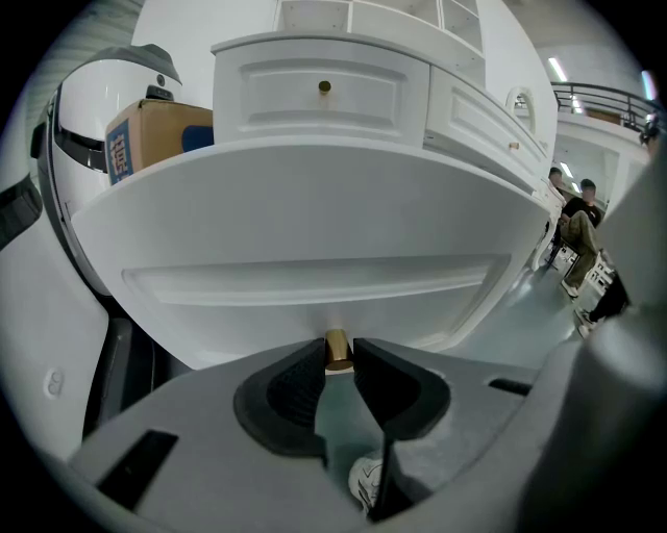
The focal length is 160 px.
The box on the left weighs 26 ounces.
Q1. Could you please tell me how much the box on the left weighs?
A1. 26 ounces

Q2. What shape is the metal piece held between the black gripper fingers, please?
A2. Roughly cylindrical

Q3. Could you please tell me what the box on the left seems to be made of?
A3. It seems to be made of cardboard.

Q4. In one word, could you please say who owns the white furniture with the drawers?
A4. Unknown

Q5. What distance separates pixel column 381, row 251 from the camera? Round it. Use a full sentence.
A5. The picture puts pixel column 381, row 251 at a depth of 9cm.

